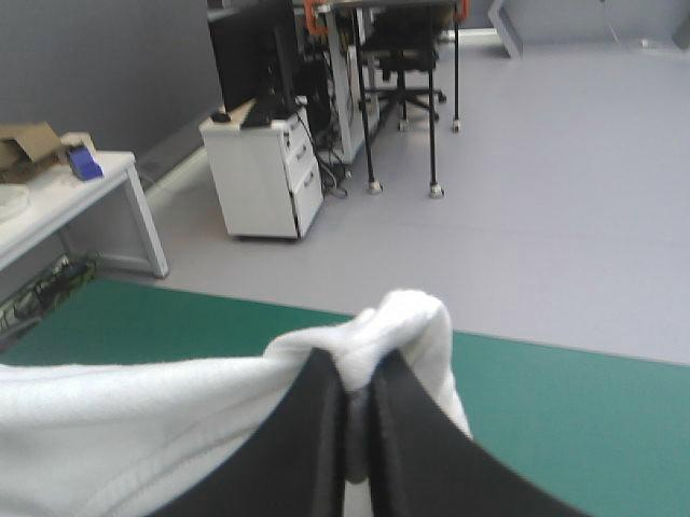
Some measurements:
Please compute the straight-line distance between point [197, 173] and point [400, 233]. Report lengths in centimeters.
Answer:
153.4
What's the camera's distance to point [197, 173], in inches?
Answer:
135.5
